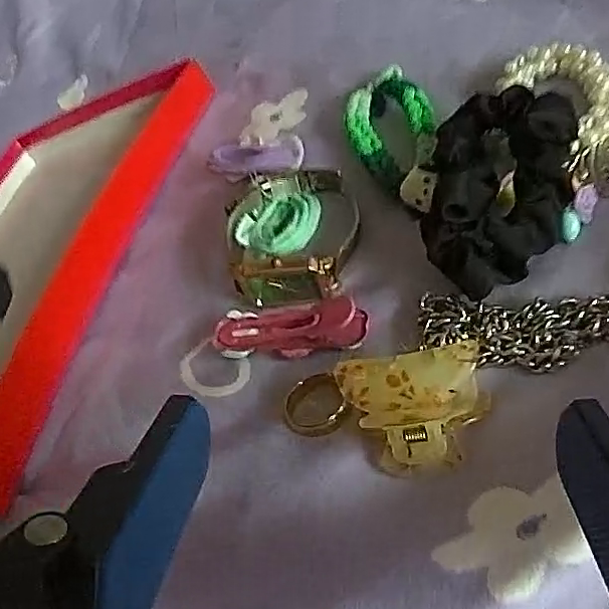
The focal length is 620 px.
In this photo, which way should my eyes move to go from the pink clip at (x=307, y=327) to the black scrunchie, right or left?
[1] right [2] left
=> 1
Should the operator aim the camera further left or right to push the black scrunchie out of the frame sooner?
[1] right [2] left
=> 2
